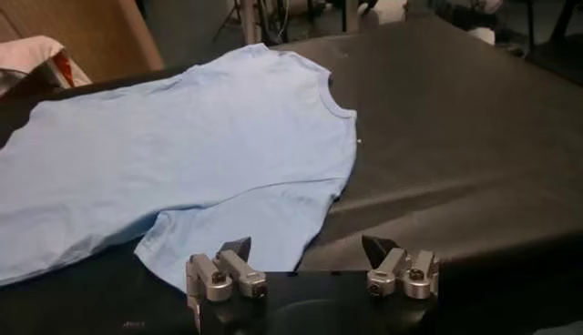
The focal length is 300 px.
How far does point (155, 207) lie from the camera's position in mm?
333

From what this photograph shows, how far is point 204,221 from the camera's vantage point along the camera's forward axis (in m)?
0.319

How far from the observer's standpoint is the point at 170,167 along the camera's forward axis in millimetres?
395

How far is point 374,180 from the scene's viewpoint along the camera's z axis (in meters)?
0.344

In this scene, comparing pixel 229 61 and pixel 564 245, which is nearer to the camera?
pixel 564 245

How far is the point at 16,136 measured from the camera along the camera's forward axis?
0.498 m

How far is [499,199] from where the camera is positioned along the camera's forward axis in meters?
0.306

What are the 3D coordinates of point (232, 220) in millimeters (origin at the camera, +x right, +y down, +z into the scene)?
(-64, 51, 316)

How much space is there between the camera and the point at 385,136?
0.403 m

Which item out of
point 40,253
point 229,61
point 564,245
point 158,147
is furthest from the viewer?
point 229,61

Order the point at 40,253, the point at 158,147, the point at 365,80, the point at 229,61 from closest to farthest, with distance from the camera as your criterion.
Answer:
1. the point at 40,253
2. the point at 158,147
3. the point at 365,80
4. the point at 229,61

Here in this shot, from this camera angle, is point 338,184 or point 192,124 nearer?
point 338,184

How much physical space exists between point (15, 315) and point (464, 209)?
43.3 cm

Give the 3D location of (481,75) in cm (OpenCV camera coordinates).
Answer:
(31.6, -16.4, 49.9)

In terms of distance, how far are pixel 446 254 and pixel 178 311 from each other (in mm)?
240

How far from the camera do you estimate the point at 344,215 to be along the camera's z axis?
311 millimetres

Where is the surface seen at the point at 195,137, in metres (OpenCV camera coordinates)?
(-0.145, -0.053, 0.443)

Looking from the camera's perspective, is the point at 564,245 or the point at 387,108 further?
the point at 387,108

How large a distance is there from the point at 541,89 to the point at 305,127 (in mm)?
362

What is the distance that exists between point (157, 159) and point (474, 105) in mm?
461

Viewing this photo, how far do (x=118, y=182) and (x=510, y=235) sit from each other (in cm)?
44.1

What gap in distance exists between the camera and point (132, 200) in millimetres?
355

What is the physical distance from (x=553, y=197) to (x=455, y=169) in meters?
0.093
